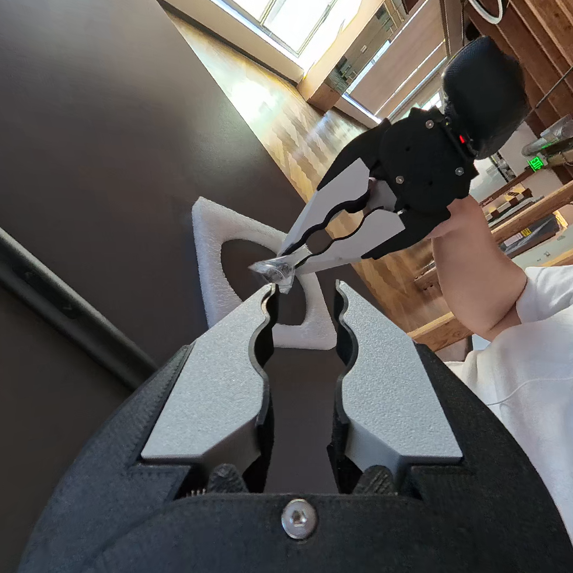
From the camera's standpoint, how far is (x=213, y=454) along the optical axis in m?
0.06

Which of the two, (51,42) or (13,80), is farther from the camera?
(51,42)

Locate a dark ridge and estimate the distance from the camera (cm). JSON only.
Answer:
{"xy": [42, 287], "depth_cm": 13.4}

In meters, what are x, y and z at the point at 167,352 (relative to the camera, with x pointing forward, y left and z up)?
(0.165, 0.063, -0.038)

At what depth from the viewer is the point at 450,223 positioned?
0.27 meters

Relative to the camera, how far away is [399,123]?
0.22 m

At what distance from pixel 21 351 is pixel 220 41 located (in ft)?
17.02

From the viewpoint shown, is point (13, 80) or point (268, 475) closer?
point (268, 475)

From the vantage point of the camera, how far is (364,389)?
0.245ft

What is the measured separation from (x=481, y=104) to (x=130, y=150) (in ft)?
0.75

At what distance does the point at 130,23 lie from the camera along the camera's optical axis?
354 mm

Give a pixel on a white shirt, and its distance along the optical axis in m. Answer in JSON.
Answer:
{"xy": [567, 398], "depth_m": 0.201}

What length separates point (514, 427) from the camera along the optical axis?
0.21 m

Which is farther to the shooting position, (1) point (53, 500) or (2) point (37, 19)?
(2) point (37, 19)

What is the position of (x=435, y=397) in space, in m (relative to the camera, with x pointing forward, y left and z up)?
(0.071, -0.039, -0.029)

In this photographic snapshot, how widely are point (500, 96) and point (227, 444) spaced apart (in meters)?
0.18

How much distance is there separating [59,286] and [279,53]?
5.94m

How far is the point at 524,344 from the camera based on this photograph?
0.26 m

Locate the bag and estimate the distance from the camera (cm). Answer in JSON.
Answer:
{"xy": [273, 271], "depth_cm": 24.5}

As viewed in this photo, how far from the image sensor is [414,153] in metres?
0.22

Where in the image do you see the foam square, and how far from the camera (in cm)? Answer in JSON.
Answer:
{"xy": [209, 249], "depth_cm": 21.6}
